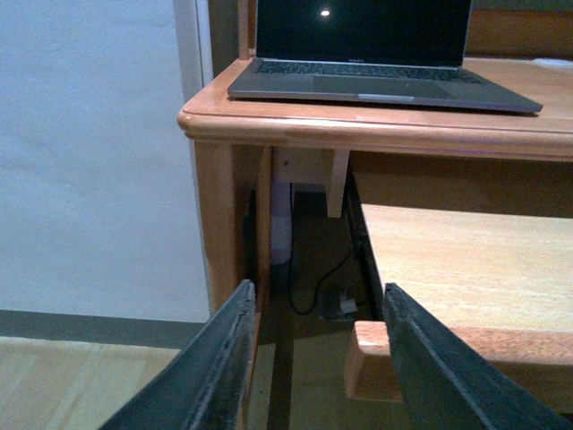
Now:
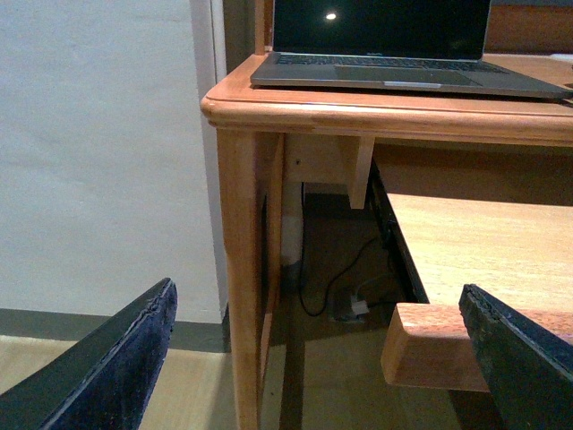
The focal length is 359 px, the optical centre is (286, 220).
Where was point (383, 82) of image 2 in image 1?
[357, 95]
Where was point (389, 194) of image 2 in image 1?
[364, 205]
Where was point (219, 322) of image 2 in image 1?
[208, 321]
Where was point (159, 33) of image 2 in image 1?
[144, 37]
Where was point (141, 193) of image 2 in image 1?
[129, 196]
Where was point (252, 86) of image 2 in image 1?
[229, 98]
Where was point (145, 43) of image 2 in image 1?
[130, 47]
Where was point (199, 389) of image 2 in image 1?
hidden
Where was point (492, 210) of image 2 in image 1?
[463, 222]
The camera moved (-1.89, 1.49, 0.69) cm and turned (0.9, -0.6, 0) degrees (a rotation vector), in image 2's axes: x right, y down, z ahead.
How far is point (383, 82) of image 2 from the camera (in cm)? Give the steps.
In image 1: (357, 95)
Lens distortion: small
With the camera's turn undone = (357, 95) rotated by (-0.9, 0.6, 0) degrees = (361, 101)
Parallax in x = 361 - 383 = -22 px
Pixels from centre = 361 - 286 = 75 px
Depth = (focal length * move right - pixels from centre * move ahead) / parallax = (359 * (-1.89) - 75 * 0.69) / (-22) = (-678.51 - 51.75) / (-22) = -730.26 / (-22) = 33.2 cm
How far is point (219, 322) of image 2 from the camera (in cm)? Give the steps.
In image 1: (208, 321)
Lens distortion: small
With the camera's turn undone = (208, 321) rotated by (-0.9, 0.6, 0) degrees = (212, 327)
Parallax in x = 212 - 219 = -7 px, too small to triangulate
Depth by eye ~ 86.4 cm
